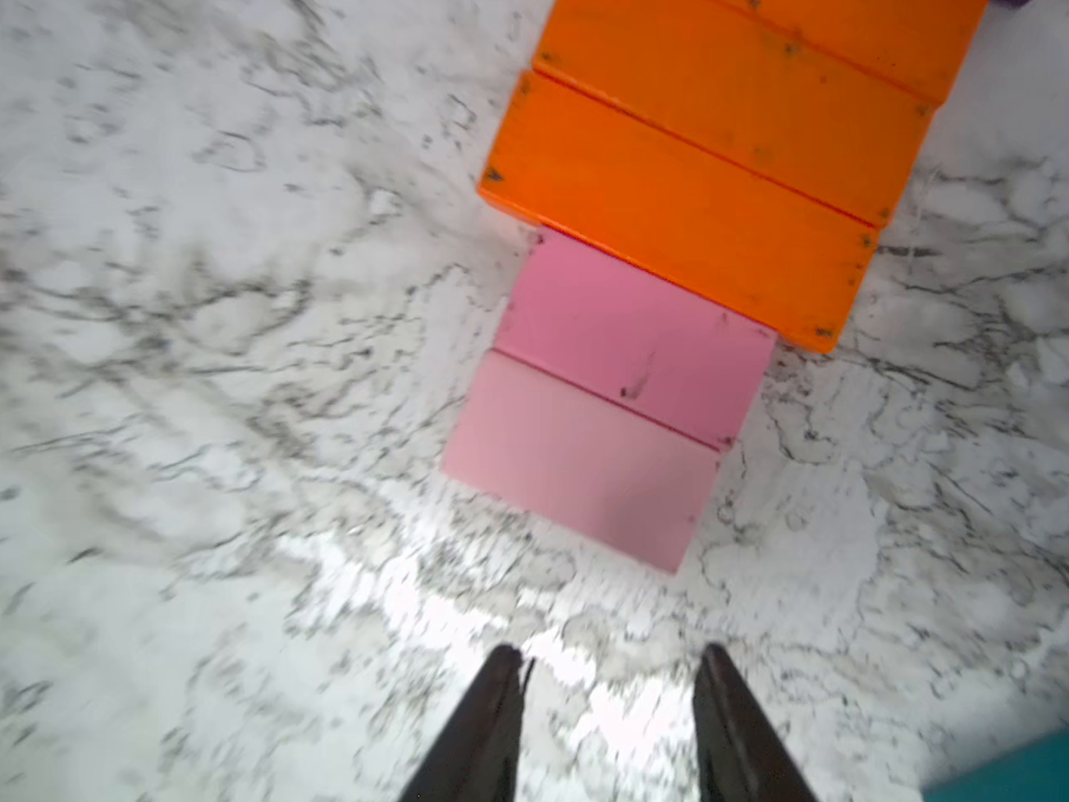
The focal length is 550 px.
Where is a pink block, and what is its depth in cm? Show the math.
Pixel: (551, 448)
Opposite edges: (463, 409), (701, 514)
Size in pixels = sqrt((701 - 463)**2 + (514 - 409)**2) = 260 px
True size ~ 5.9 cm
Distance from the camera = focal length * true size / size in pixels = 550 * 5.9 / 260 = 12.5 cm
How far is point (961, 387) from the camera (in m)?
0.14
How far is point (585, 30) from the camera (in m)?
0.12
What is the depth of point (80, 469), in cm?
14.3
